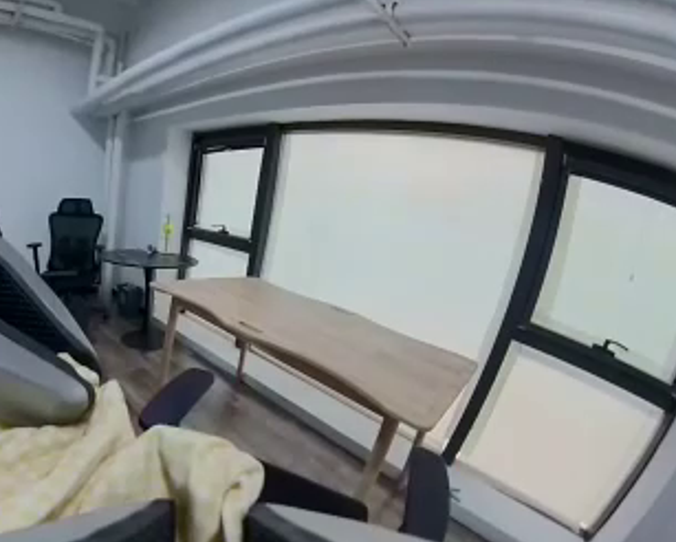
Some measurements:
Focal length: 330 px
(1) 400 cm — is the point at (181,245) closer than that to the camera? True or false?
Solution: True
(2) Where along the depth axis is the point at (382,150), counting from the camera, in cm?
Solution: The depth is 219.1 cm.
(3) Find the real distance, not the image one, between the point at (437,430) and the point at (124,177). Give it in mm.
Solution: My estimate is 3643 mm.
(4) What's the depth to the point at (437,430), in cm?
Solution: Estimated at 192.8 cm.
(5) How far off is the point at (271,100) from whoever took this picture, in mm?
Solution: About 2199 mm.
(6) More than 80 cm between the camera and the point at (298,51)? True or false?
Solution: True
